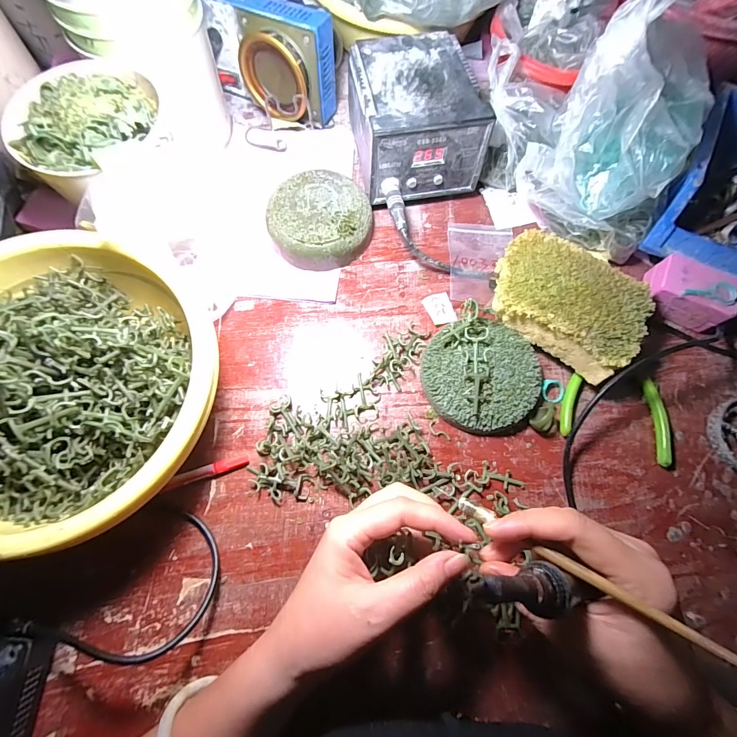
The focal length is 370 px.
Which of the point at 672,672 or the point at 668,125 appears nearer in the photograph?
the point at 672,672

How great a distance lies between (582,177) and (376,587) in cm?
38.2

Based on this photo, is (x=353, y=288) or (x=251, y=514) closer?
(x=251, y=514)

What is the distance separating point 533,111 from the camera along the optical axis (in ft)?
1.18

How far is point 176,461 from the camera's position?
9.73 inches

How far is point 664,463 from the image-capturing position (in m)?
0.32

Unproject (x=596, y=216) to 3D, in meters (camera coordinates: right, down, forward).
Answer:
(0.216, -0.143, 0.346)

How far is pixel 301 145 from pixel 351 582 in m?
0.45

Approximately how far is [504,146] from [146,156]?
1.189 ft

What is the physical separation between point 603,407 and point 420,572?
0.24 meters

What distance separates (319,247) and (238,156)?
0.17 metres

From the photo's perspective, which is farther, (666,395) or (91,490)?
(666,395)

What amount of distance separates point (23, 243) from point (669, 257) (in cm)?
56.1

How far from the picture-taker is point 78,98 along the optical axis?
27.0 centimetres

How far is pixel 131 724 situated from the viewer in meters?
0.26

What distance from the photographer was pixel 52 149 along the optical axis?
277mm

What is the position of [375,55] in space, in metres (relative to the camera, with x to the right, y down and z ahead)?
(0.007, -0.306, 0.358)

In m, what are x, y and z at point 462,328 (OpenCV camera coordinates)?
(0.084, -0.036, 0.329)

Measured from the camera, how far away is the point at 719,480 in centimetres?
32.6

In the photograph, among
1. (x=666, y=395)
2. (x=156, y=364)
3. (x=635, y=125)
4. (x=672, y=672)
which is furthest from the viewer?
(x=666, y=395)

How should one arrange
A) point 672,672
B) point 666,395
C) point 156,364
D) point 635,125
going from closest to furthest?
point 672,672
point 156,364
point 635,125
point 666,395

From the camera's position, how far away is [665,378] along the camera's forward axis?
35.4 centimetres

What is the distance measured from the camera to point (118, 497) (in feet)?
0.76
